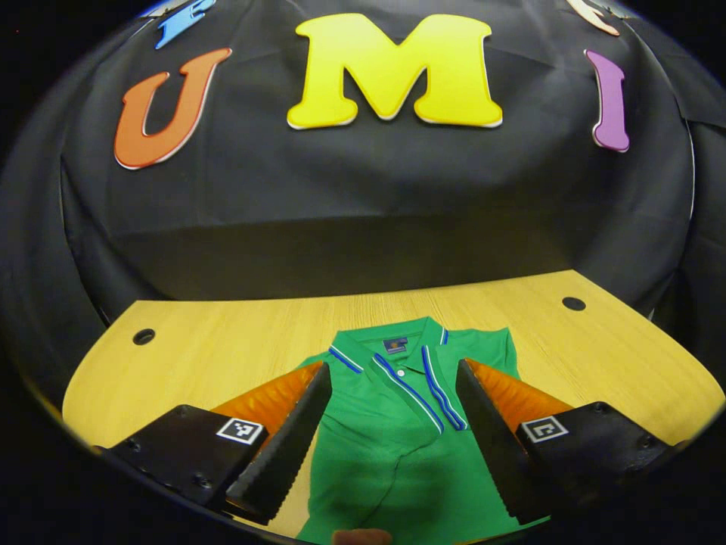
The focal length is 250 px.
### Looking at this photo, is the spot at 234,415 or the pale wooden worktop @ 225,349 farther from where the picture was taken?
pale wooden worktop @ 225,349

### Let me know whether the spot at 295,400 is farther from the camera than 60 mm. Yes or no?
Yes

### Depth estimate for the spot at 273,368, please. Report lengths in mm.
287

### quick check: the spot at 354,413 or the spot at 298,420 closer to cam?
spot at 298,420

